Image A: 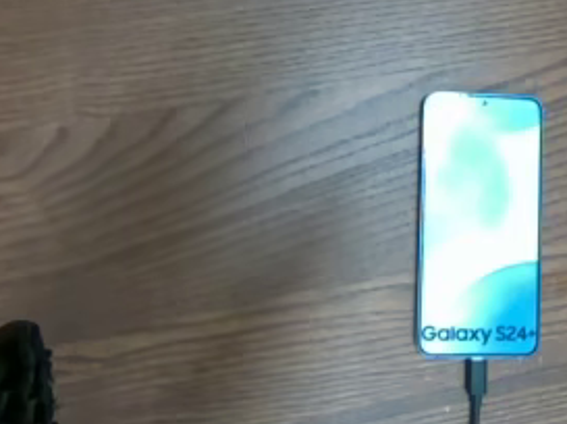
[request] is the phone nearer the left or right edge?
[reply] right
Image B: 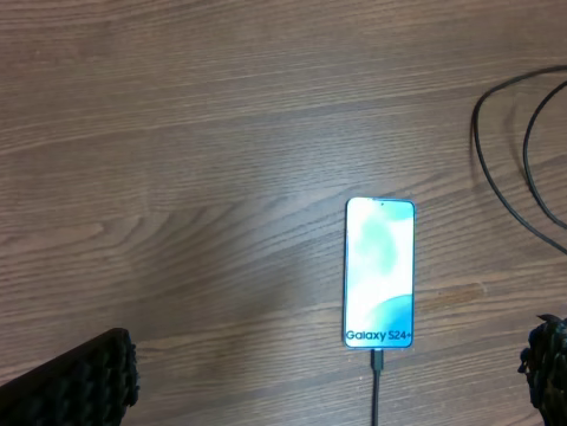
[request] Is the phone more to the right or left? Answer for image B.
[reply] right
